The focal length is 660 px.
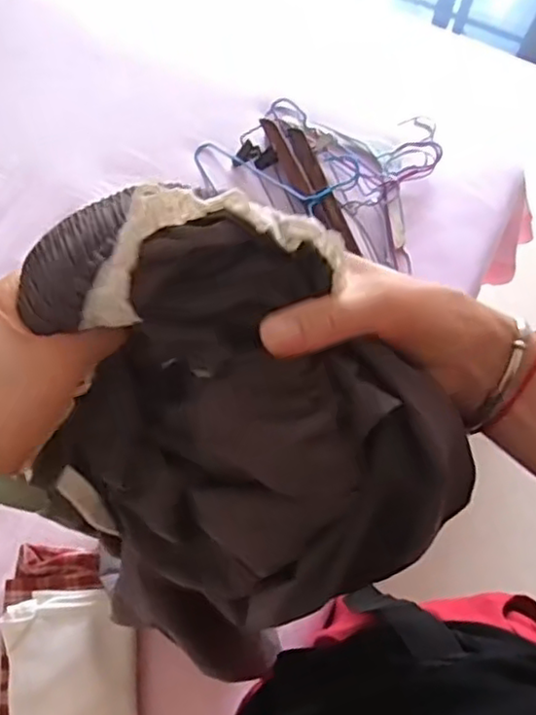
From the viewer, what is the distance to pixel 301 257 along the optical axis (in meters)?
0.295

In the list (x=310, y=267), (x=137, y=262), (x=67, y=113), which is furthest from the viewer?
(x=67, y=113)

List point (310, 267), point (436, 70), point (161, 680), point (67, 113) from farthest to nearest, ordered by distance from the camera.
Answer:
point (436, 70) → point (67, 113) → point (161, 680) → point (310, 267)

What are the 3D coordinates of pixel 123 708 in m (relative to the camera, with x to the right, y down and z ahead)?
(-0.177, 0.428, 0.787)

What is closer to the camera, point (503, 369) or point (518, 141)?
point (503, 369)

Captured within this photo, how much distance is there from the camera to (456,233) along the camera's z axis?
1.016m

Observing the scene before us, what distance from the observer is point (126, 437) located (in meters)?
0.327

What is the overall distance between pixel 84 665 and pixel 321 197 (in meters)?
0.725

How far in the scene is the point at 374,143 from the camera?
3.493 ft

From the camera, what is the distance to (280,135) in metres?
1.048

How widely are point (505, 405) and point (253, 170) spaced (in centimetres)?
80.6

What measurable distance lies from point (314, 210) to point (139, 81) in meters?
0.362

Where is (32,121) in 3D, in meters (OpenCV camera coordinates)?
(-0.373, -0.374, 1.054)

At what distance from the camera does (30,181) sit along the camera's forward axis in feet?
3.437

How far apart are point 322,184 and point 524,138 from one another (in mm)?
694

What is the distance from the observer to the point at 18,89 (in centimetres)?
106.7

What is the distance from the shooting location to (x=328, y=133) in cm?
105.7

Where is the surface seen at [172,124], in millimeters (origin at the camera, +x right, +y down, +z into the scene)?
(-152, -371, 1067)

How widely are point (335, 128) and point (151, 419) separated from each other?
0.864 metres

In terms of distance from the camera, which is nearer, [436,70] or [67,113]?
[67,113]

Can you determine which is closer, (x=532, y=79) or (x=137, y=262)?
(x=137, y=262)

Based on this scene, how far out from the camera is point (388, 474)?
31.8 cm

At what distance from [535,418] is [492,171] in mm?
853
